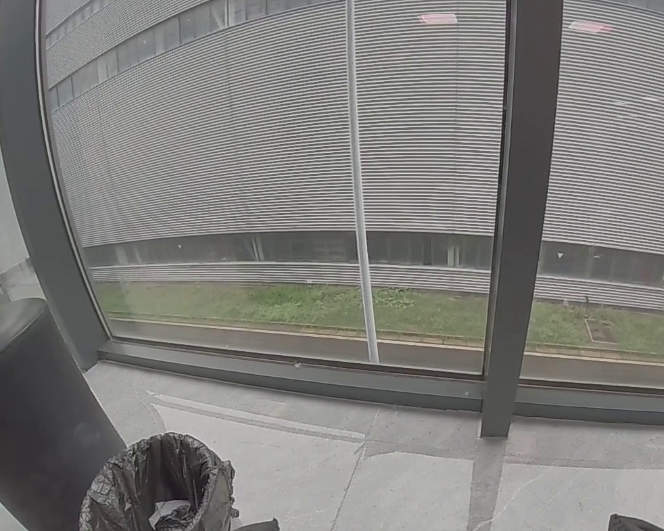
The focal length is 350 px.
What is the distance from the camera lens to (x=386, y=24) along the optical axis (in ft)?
2.108

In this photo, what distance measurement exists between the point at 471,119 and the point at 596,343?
58.0 cm

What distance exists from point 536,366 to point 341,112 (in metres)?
0.736

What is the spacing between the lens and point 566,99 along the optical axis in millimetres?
545

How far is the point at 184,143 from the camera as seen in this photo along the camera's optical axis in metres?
0.918

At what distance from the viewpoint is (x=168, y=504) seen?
19.57 inches

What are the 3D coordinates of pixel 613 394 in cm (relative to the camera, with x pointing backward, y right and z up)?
(-62.6, 67.3, -29.3)

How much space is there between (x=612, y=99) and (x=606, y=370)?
2.049ft

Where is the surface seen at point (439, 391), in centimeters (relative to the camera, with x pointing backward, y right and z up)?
(-78.4, 25.2, -30.3)

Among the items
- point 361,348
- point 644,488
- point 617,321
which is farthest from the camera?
point 361,348

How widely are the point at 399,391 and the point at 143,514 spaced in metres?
0.606

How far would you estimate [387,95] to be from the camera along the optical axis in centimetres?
69.0

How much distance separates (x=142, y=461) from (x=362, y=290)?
0.581 m

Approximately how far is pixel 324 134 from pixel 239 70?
25.9cm

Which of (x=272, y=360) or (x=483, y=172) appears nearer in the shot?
(x=483, y=172)

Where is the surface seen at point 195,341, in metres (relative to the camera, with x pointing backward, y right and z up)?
(-1.172, -0.463, -0.236)

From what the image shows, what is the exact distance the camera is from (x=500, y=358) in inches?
23.34

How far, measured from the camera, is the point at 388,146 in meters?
0.723

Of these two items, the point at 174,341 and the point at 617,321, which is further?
the point at 174,341

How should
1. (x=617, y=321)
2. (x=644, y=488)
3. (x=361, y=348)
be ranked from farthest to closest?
(x=361, y=348) → (x=617, y=321) → (x=644, y=488)

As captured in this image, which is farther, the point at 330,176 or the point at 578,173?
the point at 330,176

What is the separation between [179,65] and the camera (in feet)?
2.785

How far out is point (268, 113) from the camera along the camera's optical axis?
80.4 cm
